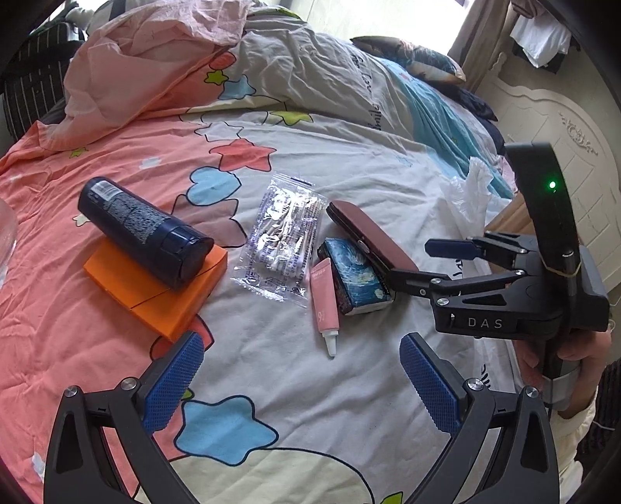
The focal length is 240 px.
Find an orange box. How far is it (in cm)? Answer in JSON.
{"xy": [167, 310], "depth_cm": 13.5}
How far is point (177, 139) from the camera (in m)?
0.26
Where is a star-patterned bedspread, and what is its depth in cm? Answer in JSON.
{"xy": [272, 420], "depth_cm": 13.8}
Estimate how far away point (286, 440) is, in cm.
13.3
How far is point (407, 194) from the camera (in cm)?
30.7
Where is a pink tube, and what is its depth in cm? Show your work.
Pixel: (322, 286)
Endpoints: (319, 262), (332, 356)
Size in the image = √((332 - 319)² + (356 - 262)²) = 95 px
Actual size ≈ 7.5 cm
Distance from the camera = focal length × actual size / size in the image = 240 × 7.5 / 95 = 18.9 cm
